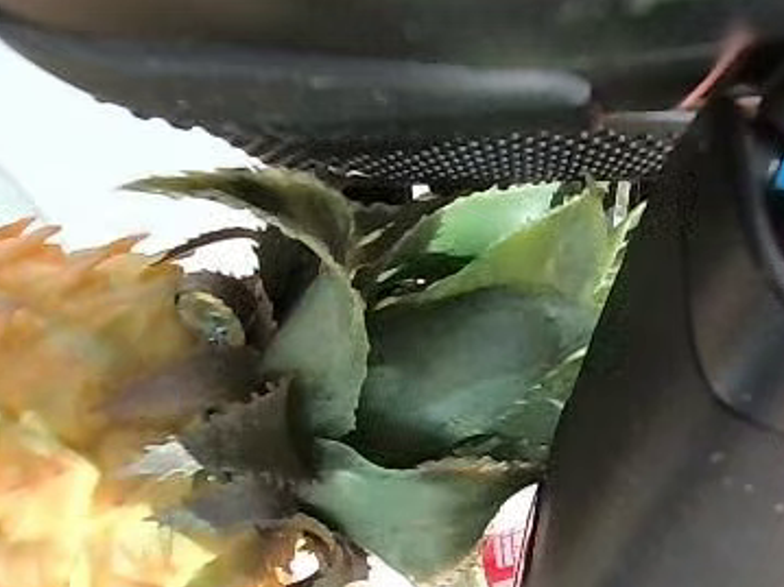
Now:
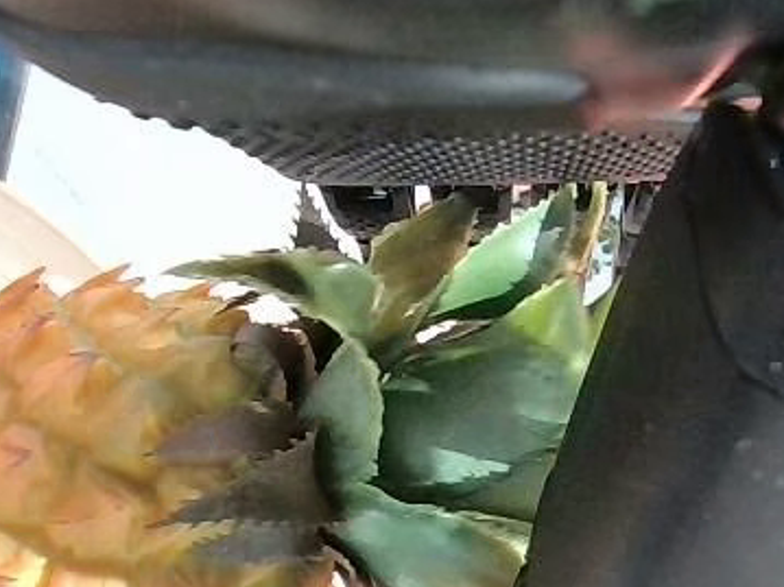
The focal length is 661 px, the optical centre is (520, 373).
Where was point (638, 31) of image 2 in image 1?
on the gripper
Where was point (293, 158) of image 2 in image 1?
on the gripper
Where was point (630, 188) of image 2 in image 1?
on the gripper
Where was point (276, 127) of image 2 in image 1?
on the gripper
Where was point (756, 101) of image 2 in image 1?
on the gripper
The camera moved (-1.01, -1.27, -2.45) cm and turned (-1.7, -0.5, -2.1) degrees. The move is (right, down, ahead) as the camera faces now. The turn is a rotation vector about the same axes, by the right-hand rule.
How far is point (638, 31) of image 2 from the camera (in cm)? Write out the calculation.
Match in image 1: it moves with the camera, so can't triangulate
Depth by eye ≈ 5.0 cm
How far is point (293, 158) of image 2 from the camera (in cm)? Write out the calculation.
Match in image 1: it moves with the camera, so can't triangulate
Depth by eye ≈ 7.9 cm
